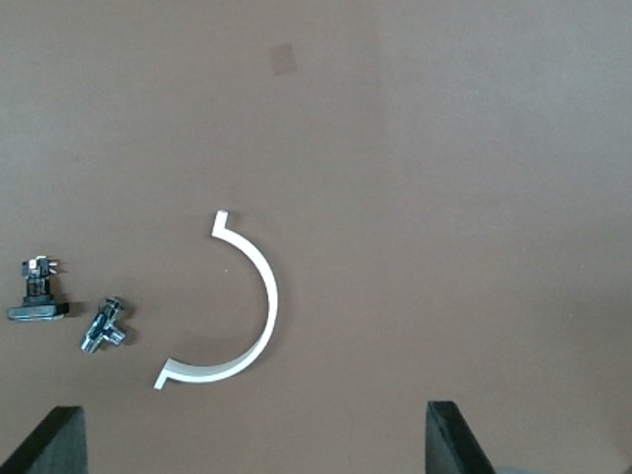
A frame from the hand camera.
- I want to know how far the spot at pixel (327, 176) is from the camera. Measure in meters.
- 0.595 m
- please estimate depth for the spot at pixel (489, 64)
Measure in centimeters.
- 58.3 cm
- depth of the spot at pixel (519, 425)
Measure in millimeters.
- 628 mm
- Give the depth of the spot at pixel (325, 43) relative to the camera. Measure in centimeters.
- 57.9 cm
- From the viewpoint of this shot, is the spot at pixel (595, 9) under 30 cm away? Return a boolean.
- False
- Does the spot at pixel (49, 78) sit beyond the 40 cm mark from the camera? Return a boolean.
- True
